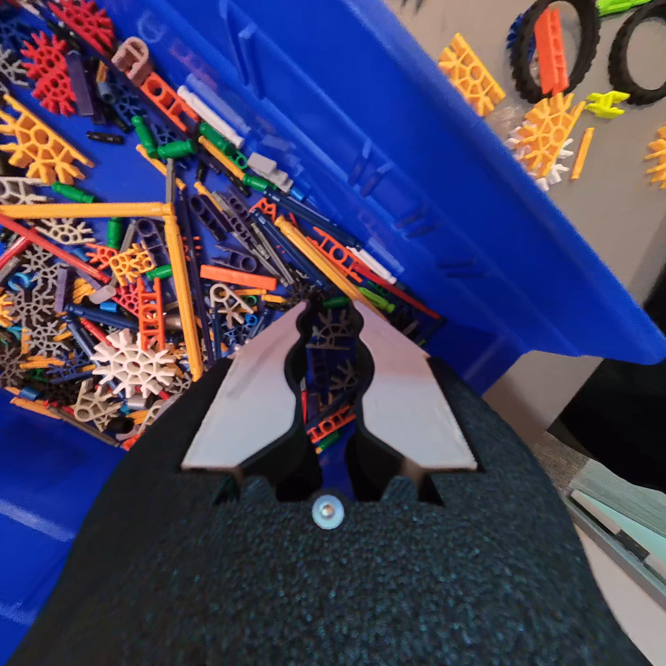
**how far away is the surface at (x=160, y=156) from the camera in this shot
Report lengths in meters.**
0.134 meters

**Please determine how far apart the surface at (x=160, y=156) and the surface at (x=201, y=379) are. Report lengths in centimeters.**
11.7 centimeters

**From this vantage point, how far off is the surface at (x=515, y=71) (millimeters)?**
140 millimeters

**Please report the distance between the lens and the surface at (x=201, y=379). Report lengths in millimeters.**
87 millimeters

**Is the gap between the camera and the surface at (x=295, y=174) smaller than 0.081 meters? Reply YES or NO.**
NO

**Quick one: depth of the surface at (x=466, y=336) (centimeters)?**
14.2 centimeters

